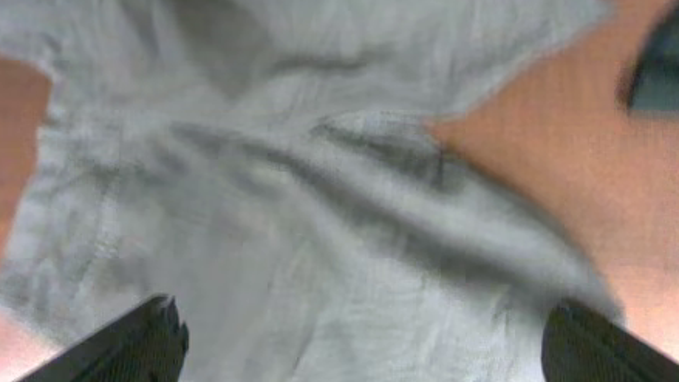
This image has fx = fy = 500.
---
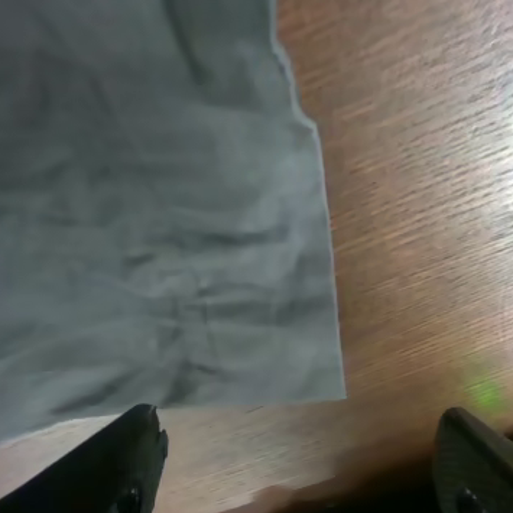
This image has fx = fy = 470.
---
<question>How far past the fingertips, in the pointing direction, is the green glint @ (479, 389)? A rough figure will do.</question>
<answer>Along the tool axis, the green glint @ (479, 389) sits beyond the tool tip by 0.09m.</answer>
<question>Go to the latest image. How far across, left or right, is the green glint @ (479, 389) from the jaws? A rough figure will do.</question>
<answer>The lateral move that lines the hand up with the green glint @ (479, 389) is 0.08m right.</answer>
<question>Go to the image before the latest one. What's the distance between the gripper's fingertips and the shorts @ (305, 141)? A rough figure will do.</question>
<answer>Distance from the fingertips to the shorts @ (305, 141): 0.33m.</answer>
